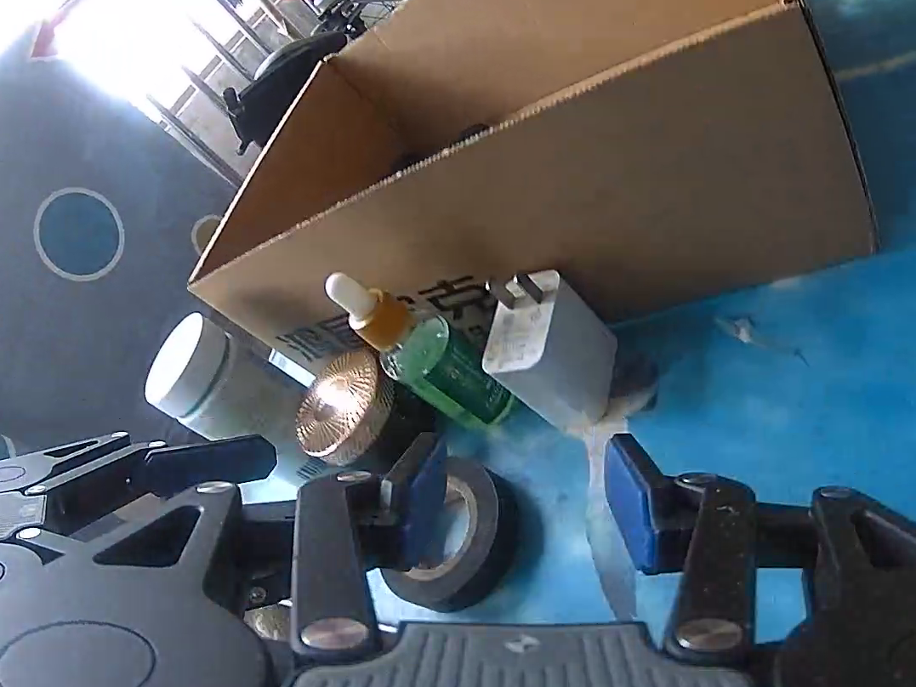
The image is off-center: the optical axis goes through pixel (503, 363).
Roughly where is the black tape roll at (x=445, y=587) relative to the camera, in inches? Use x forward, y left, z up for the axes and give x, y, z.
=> [9.2, 1.2, -4.5]
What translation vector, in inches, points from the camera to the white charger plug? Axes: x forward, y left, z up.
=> [9.0, -0.4, -0.7]
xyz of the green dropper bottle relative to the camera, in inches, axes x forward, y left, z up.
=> [10.1, 1.6, -0.9]
